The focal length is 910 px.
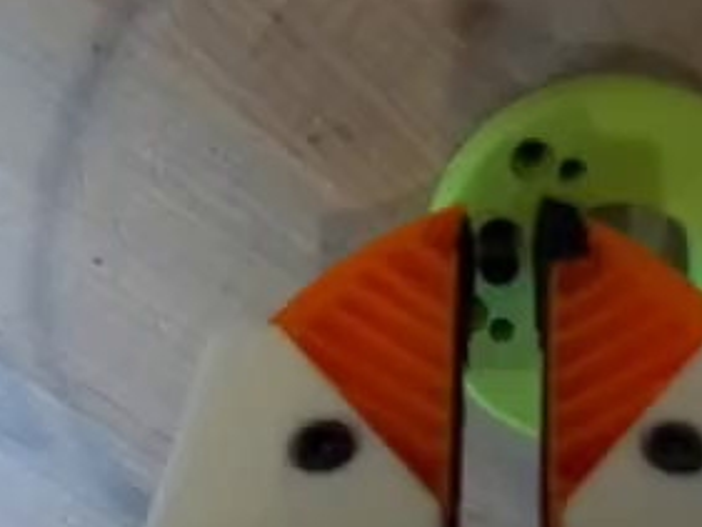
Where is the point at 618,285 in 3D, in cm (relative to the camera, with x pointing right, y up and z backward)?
(5.2, -0.5, -17.5)

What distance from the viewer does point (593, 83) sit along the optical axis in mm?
200

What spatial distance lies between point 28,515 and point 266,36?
0.144 meters

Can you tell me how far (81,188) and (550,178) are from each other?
0.371 ft

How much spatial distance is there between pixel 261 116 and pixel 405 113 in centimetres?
3.4

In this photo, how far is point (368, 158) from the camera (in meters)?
0.222

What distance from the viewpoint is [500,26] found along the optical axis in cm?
20.9

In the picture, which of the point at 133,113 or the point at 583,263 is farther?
the point at 133,113

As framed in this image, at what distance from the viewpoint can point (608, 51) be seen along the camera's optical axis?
0.684 feet

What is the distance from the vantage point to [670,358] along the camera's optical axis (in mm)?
159

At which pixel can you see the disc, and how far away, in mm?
(670, 198), 201 mm

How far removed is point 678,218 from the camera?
0.202m

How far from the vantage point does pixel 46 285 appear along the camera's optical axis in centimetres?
24.0

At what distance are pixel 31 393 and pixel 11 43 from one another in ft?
0.290

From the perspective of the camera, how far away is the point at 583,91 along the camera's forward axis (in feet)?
0.654

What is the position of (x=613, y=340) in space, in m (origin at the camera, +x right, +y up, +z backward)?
(0.048, -0.014, -0.163)

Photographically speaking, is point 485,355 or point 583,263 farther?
point 485,355

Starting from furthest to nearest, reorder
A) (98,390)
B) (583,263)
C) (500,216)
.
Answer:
(98,390), (500,216), (583,263)
